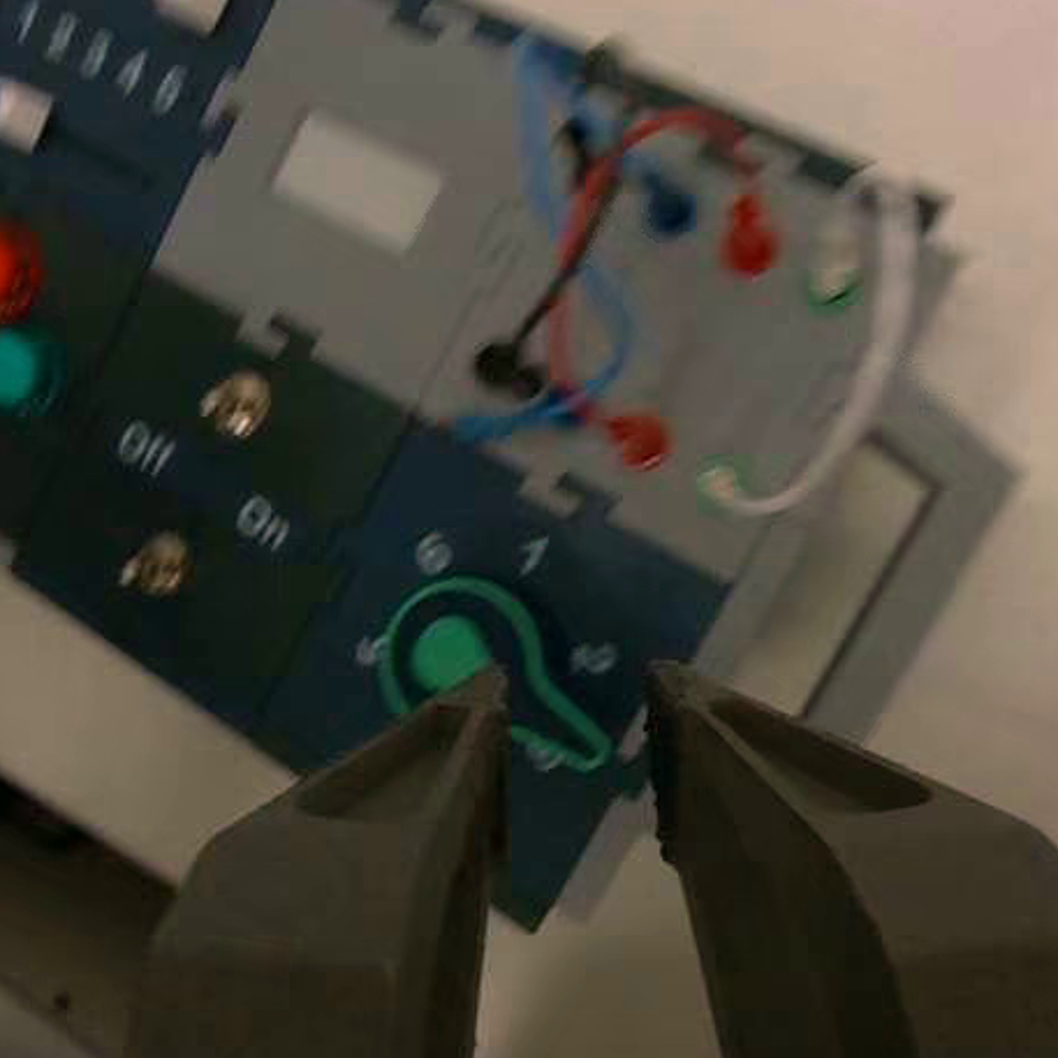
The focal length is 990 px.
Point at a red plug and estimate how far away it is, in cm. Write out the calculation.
Position in the image: (751, 244)
Edges: (745, 274), (760, 201)
Apparent size = √((760 - 745)² + (274 - 201)²) = 75 px
Real size ≈ 1.9 cm
Distance from the camera = focal length · real size / apparent size = 990 · 1.9 / 75 = 25.1 cm
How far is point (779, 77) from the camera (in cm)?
33.0
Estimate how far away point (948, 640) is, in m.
0.319
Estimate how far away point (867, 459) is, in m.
0.252
